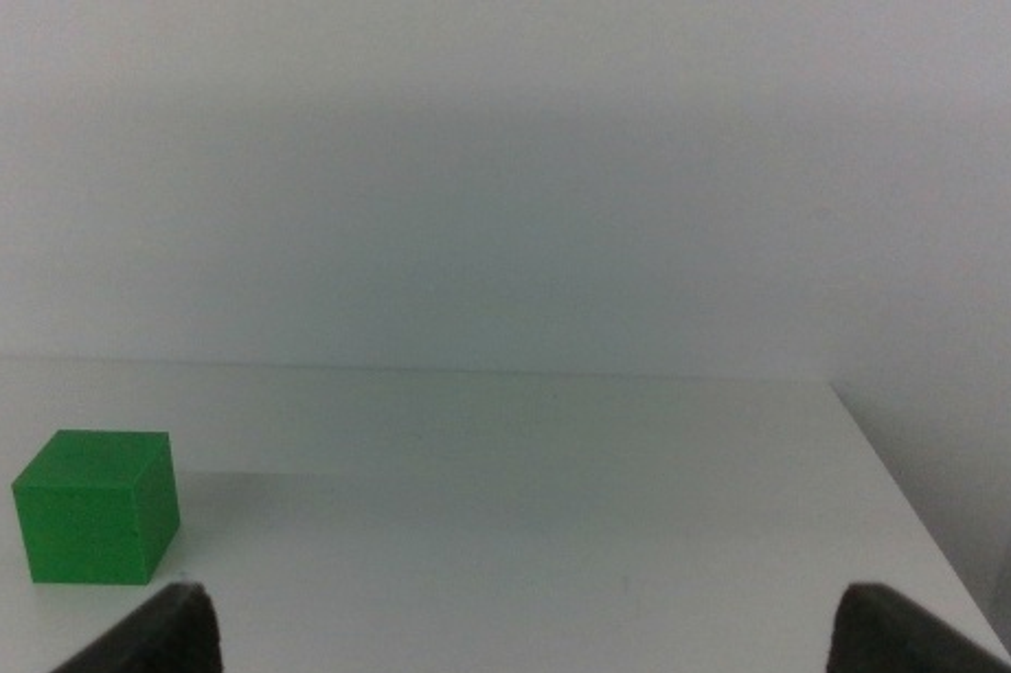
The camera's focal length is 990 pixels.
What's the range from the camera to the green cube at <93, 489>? Roughly 41.8 cm.
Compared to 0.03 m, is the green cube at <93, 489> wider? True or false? True.
